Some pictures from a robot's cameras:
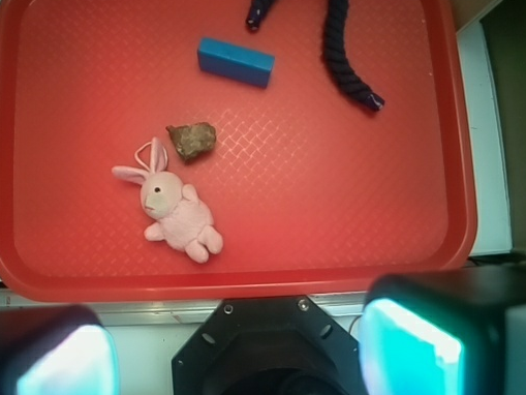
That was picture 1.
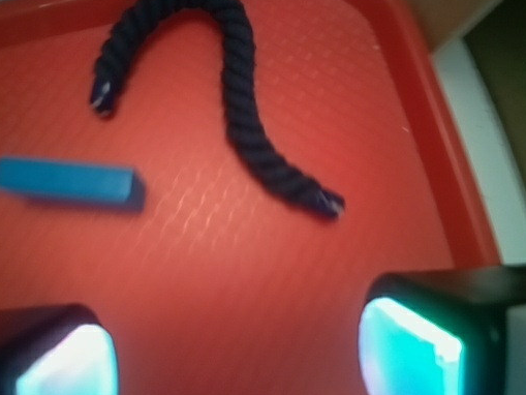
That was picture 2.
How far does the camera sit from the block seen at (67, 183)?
0.135m
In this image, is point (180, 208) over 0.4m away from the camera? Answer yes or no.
no
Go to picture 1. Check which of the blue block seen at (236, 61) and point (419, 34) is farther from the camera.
point (419, 34)
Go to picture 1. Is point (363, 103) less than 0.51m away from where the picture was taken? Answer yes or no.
yes
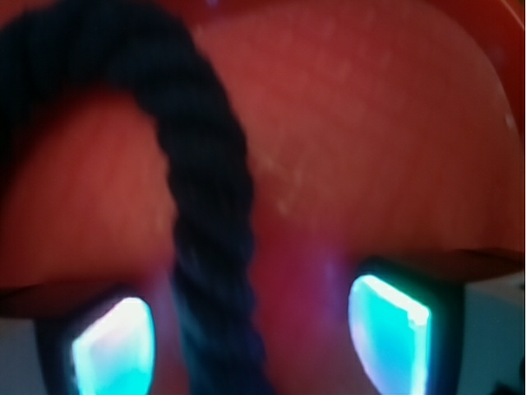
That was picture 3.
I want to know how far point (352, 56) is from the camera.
0.081m
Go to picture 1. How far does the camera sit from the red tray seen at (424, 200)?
0.295m
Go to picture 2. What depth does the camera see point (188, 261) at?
0.163m
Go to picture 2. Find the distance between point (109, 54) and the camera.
0.164m
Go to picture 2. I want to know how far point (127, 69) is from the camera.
0.171m
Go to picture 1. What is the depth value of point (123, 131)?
0.277m
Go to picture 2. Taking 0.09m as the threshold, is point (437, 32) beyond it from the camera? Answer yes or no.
yes
